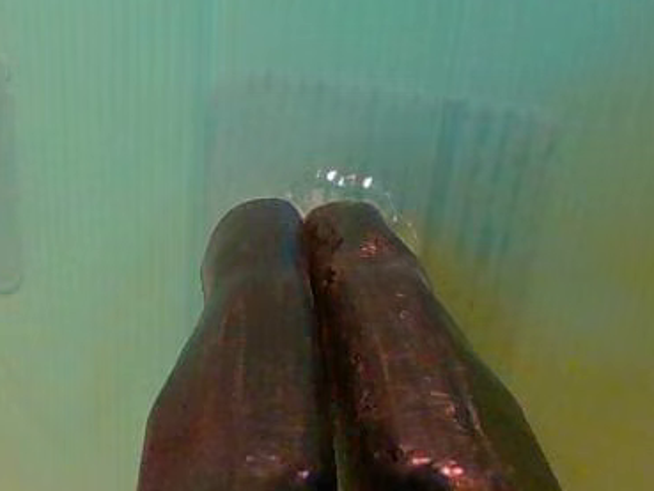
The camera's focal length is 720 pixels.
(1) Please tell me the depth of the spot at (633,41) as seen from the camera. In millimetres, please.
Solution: Maybe 97 mm.
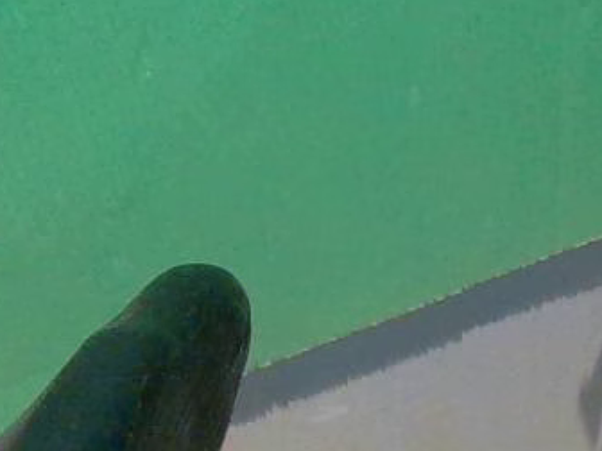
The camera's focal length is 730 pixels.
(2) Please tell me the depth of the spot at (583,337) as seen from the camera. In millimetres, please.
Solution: Maybe 332 mm.
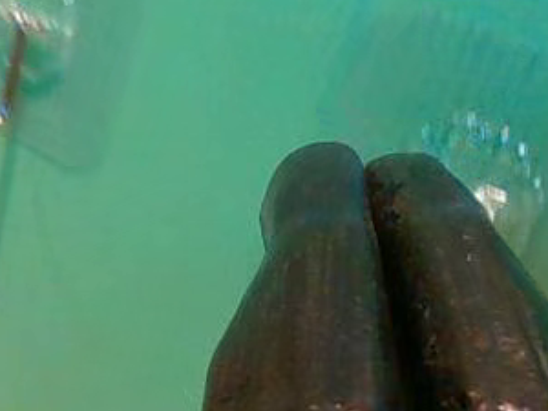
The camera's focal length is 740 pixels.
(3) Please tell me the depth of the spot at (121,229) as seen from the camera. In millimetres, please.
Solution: Maybe 178 mm.
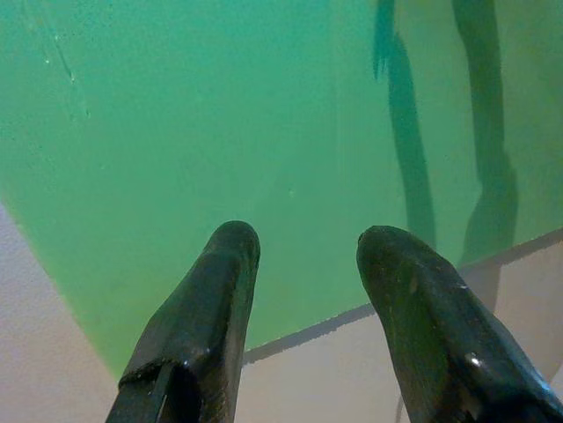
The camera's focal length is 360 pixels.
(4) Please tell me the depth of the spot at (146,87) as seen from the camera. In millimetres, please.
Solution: Maybe 157 mm.
